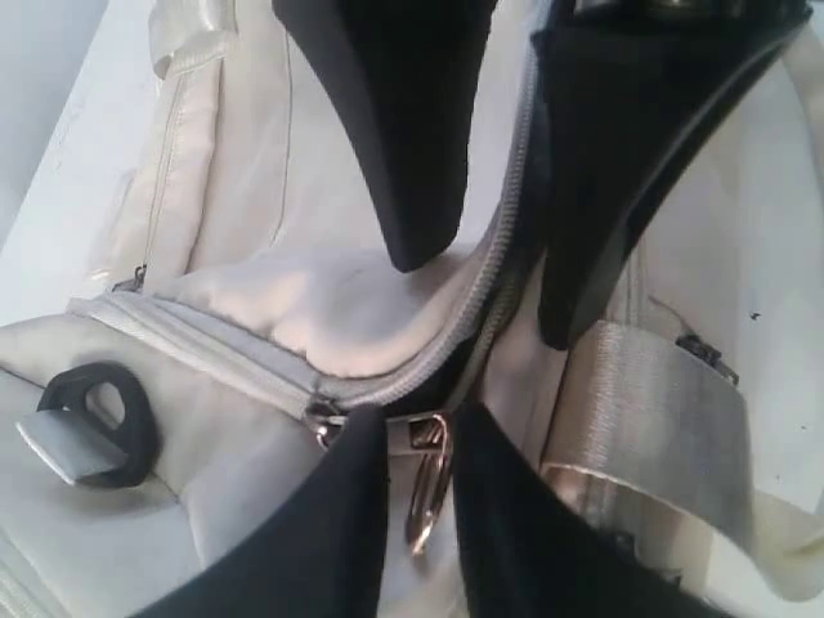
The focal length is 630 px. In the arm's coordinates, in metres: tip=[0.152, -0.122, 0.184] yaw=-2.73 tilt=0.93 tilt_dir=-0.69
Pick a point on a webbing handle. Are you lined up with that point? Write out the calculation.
Webbing handle: pixel (644, 431)
Where the gripper would land if lowered vertically: (638, 521)
Error right in the image ≈ 0.032 m
Error up in the image ≈ 0.009 m
Image right, in the arm's axes = (cos(yaw), sin(yaw)) = (cos(-2.73), sin(-2.73)) = (-0.916, -0.400)
Image up, in the arm's axes = (-sin(yaw), cos(yaw)) = (0.400, -0.916)
Move = error right × image right + error up × image up = 0.032 × (-0.916, -0.400) + 0.009 × (0.400, -0.916) = (-0.026, -0.021) m
New position = tip + move = (0.152, -0.122) + (-0.026, -0.021) = (0.126, -0.143) m
Distance to move = √((-0.026)² + (-0.021)²) = 0.033 m
Lined up (within 0.02 m)? 0.033 ≥ 0.02, so no
